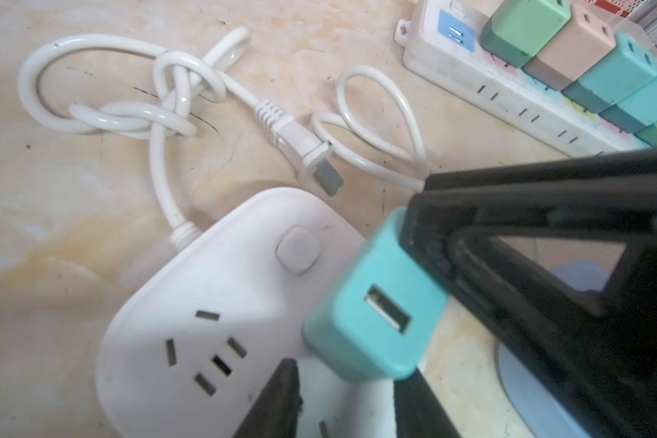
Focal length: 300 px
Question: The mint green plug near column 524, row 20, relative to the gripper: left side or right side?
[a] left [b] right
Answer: [b] right

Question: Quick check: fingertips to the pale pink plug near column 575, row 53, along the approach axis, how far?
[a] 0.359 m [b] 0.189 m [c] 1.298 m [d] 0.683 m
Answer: [b] 0.189 m

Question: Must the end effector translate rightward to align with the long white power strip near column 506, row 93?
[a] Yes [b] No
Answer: [a] Yes

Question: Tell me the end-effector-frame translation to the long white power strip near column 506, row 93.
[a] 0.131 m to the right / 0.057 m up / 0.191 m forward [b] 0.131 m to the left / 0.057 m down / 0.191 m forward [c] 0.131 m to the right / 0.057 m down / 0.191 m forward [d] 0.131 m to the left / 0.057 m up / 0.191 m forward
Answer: [a] 0.131 m to the right / 0.057 m up / 0.191 m forward

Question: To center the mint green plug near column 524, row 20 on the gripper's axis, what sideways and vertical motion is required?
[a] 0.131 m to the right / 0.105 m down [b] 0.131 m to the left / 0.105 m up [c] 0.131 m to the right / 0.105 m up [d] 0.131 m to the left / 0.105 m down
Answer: [c] 0.131 m to the right / 0.105 m up

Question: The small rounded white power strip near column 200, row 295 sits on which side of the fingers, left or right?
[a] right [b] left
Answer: [b] left

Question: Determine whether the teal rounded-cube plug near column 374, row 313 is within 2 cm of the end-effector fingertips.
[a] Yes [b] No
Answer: [b] No

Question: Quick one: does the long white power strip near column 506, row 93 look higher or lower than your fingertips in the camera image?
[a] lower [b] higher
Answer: [b] higher

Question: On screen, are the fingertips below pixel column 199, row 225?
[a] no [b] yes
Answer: [b] yes

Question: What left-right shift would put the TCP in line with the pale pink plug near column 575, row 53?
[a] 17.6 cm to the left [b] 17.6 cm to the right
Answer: [b] 17.6 cm to the right

